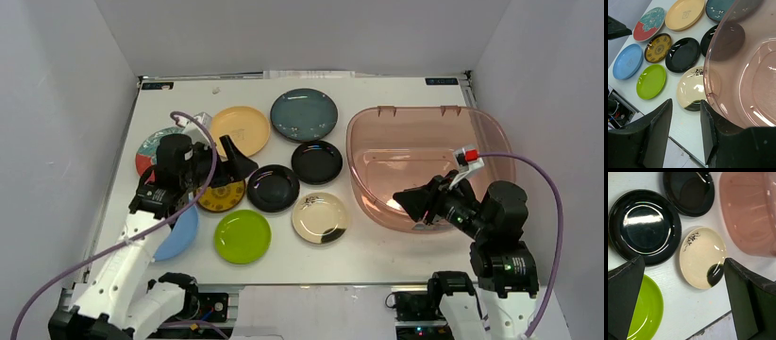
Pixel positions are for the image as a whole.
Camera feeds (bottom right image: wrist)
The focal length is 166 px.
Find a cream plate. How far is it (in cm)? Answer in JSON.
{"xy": [698, 260], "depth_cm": 41.2}
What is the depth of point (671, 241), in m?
0.355
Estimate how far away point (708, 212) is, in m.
0.441
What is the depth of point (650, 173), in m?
0.350
